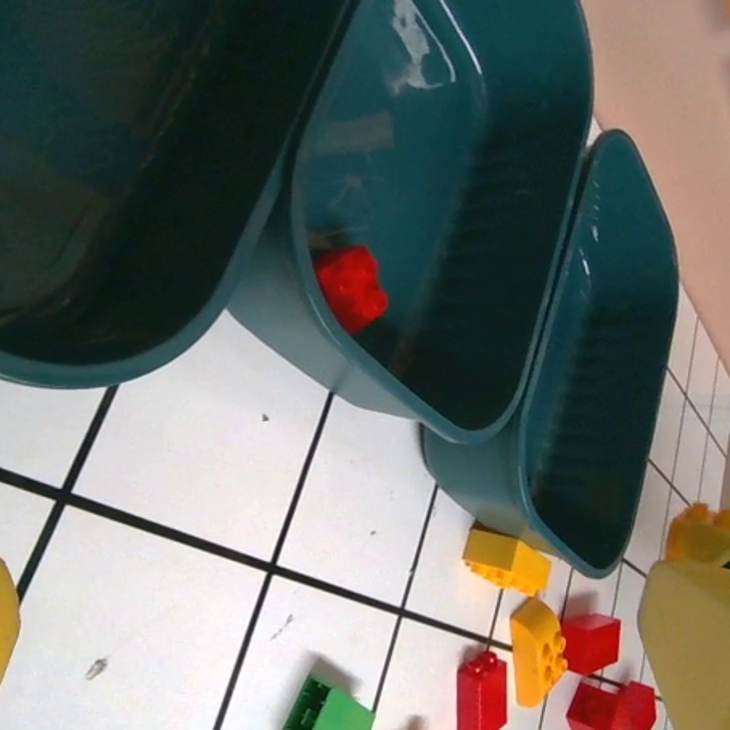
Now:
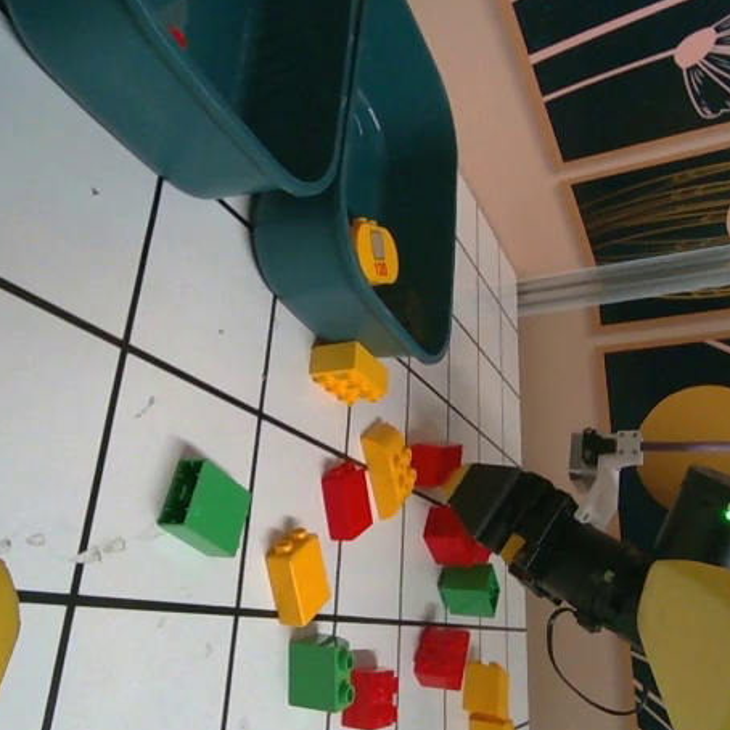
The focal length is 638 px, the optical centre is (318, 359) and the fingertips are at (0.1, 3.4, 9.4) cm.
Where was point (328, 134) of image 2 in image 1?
[516, 361]
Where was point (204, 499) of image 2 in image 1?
[325, 727]
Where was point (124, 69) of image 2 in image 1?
[294, 328]
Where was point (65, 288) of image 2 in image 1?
[219, 522]
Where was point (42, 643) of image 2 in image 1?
out of view
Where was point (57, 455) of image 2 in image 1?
[188, 691]
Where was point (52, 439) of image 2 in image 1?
[186, 675]
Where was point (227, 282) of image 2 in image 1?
[387, 480]
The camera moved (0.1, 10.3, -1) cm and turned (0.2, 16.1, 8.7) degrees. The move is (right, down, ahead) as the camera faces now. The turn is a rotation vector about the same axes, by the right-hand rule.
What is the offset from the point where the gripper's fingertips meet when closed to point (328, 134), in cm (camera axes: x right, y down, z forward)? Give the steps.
Match in image 1: (516, 361)
Lens distortion: small
Corrected for the turn = (516, 361) rotated by (-0.2, -16.1, -8.7) degrees = (330, 348)
Parallax in y = 348 - 134 = 214 px
Pixels from centre = 348 - 359 = -11 px
Depth = (focal length · move down - pixels from centre · move ahead) / parallax = (638 · 10.3 - (-11) · (-1)) / 214 = (6571.4 - 11) / 214 = 6560.4 / 214 = 30.7 cm
Right of the camera = (x - centre x) · depth / focal length = (328 - 318) · 30.7 / 638 = 0.5 cm
Down from the camera = (y - centre y) · depth / focal length = (134 - 359) · 30.7 / 638 = -10.8 cm
From the fingertips = (right, down, depth) - fingertips = (0.5, -10.8, 30.7) - (0.1, 3.4, 9.4) = (0.4, -14.2, 21.3) cm
Between the fingers? no
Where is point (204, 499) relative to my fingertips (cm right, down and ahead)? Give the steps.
Match in image 1: (325, 727)
Lens distortion: small
Corrected for the turn = (325, 727) rotated by (-0.2, -16.1, -8.7) degrees = (201, 747)
Parallax in y = 747 - 499 = 248 px
Pixels from centre = 747 - 359 = 388 px
Depth = (focal length · move down - pixels from centre · move ahead) / parallax = (638 · 10.3 - 388 · (-1)) / 248 = (6571.4 - (-388)) / 248 = 6959.4 / 248 = 28.1 cm
Right of the camera = (x - centre x) · depth / focal length = (204 - 318) · 28.1 / 638 = -5.0 cm
Down from the camera = (y - centre y) · depth / focal length = (499 - 359) · 28.1 / 638 = 6.2 cm
From the fingertips = (right, down, depth) - fingertips = (-5.0, 6.2, 28.1) - (0.1, 3.4, 9.4) = (-5.1, 2.8, 18.7) cm
Between the fingers? no
